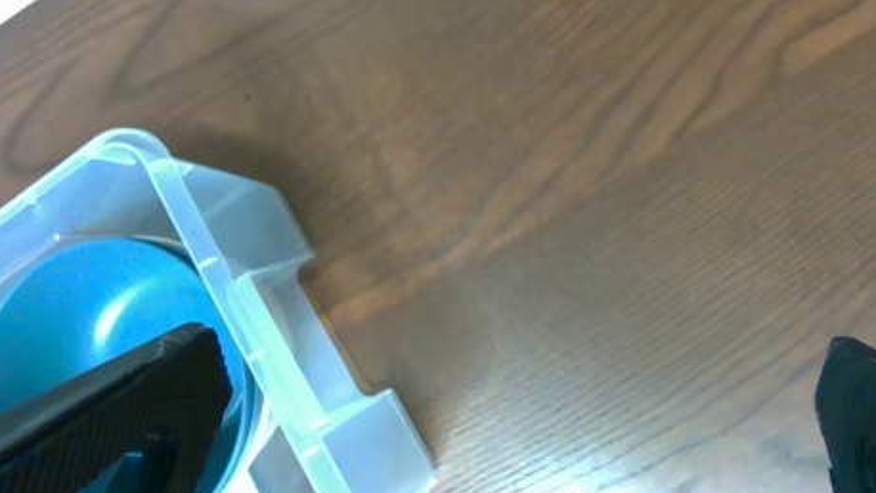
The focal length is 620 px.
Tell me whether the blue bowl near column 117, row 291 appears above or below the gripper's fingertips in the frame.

In the frame, the blue bowl near column 117, row 291 is above the gripper's fingertips.

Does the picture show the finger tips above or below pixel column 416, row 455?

In the picture, the finger tips are above pixel column 416, row 455.

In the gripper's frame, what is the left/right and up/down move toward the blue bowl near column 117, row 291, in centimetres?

Go 25.3 cm left and 16.9 cm down.

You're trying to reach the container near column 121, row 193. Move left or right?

That's left.

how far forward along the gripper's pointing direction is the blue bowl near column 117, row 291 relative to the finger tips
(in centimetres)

Something like 24.6 cm.

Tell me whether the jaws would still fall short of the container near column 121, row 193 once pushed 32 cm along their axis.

No.

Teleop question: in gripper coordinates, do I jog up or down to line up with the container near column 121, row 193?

Move the gripper down.

